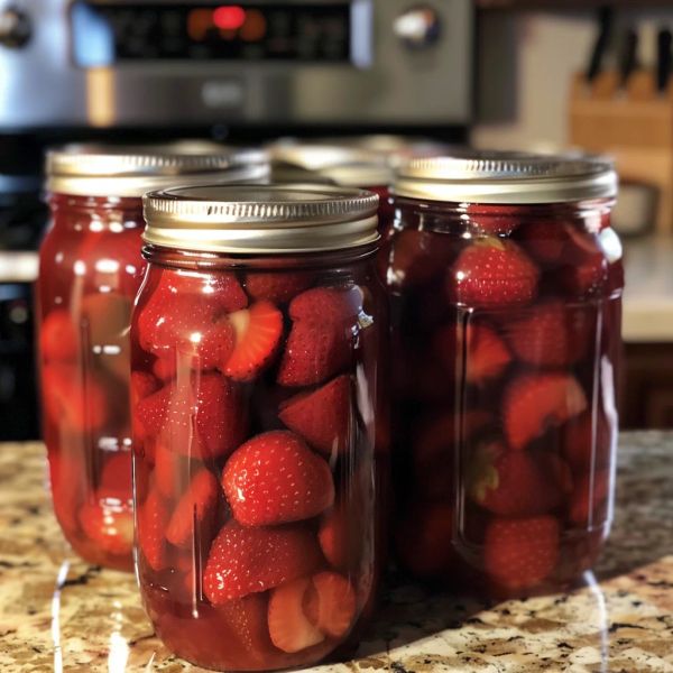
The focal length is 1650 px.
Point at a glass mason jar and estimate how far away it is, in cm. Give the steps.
Pixel: (504, 368)
Edge pixels: (500, 593), (507, 156)
Size in pixels = √((507 − 500)² + (593 − 156)²) = 437 px
True size ≈ 18.6 cm
Depth = focal length × true size ÷ size in pixels = 1650 × 18.6 ÷ 437 = 70.2 cm
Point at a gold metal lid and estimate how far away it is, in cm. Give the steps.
Pixel: (261, 218)
Edge pixels: (145, 218), (376, 218)
Size in pixels = 376 − 145 = 231 px
True size ≈ 8.7 cm
Depth = focal length × true size ÷ size in pixels = 1650 × 8.7 ÷ 231 = 62.1 cm
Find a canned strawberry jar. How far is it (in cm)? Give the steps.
Pixel: (259, 421)
Edge pixels: (256, 670), (259, 189)
Size in pixels = √((259 − 256)² + (670 − 189)²) = 481 px
True size ≈ 18.3 cm
Depth = focal length × true size ÷ size in pixels = 1650 × 18.3 ÷ 481 = 62.8 cm
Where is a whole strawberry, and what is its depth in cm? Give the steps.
Pixel: (257, 560)
Edge pixels: (203, 575), (316, 543)
Size in pixels = √((316 − 203)² + (575 − 543)²) = 117 px
True size ≈ 4.5 cm
Depth = focal length × true size ÷ size in pixels = 1650 × 4.5 ÷ 117 = 63.5 cm
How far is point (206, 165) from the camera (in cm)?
73.2
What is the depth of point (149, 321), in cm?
63.7
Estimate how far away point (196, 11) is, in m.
1.550
